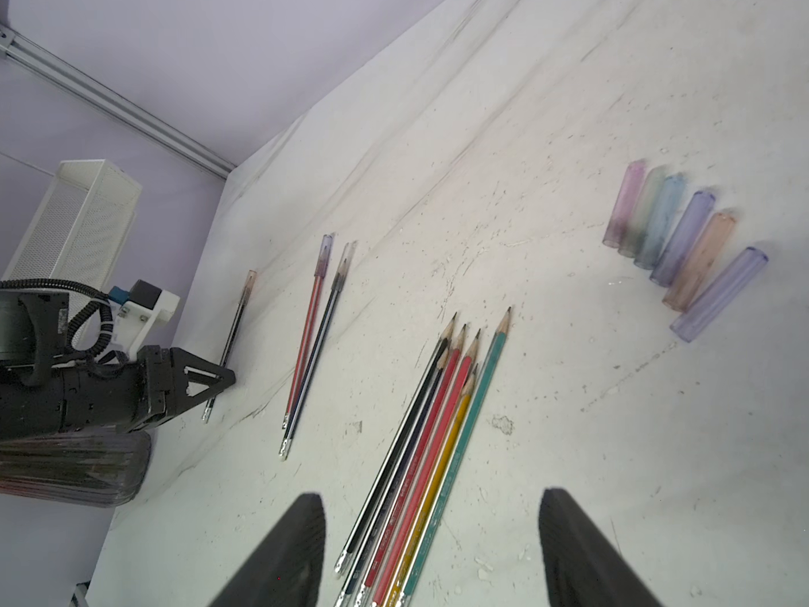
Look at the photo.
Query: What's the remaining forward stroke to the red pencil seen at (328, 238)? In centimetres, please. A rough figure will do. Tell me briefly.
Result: The red pencil seen at (328, 238) is 35 centimetres ahead.
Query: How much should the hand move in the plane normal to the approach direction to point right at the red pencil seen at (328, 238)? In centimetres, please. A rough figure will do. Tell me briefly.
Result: Move 11 centimetres left and 6 centimetres down.
